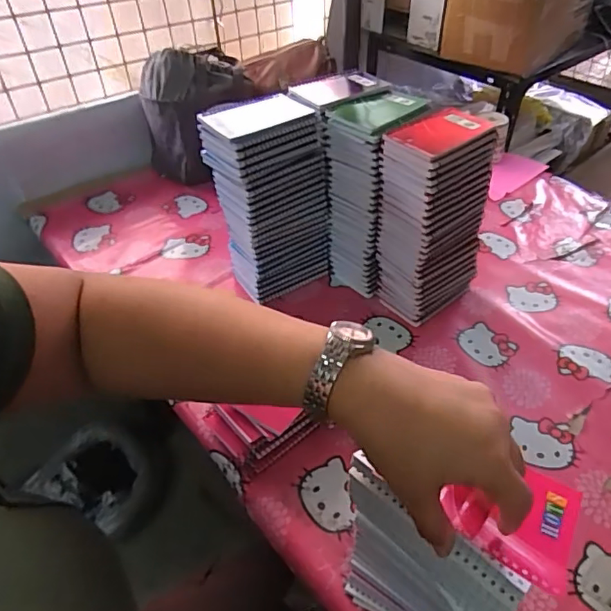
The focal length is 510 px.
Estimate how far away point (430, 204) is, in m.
0.690
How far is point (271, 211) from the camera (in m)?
0.716
